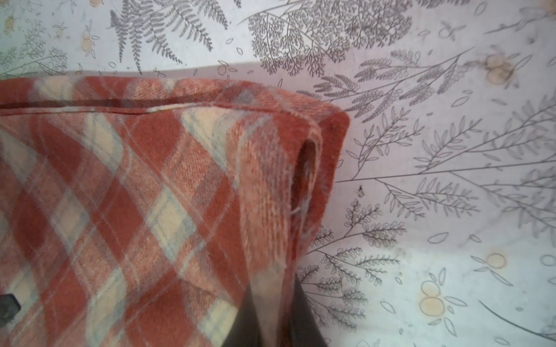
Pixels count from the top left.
Distance of the point at <157, 196> relative to the point at <139, 269> (mm)?
Answer:
about 57 millimetres
Depth of the point at <139, 269> from the viewer (mm)?
Answer:
about 152 millimetres
So how far away from us is the point at <160, 104> in this picture (mm)?
Answer:
about 144 millimetres
How distant is the point at <351, 217> from the point at <160, 104> (mm)?
Answer:
about 156 millimetres
how far is the point at <106, 279> from the point at <400, 162> in real life
I need it in mm.
Answer:
about 240 millimetres
Estimate depth: the point at <400, 162>. I need it in mm.
Answer:
about 123 millimetres
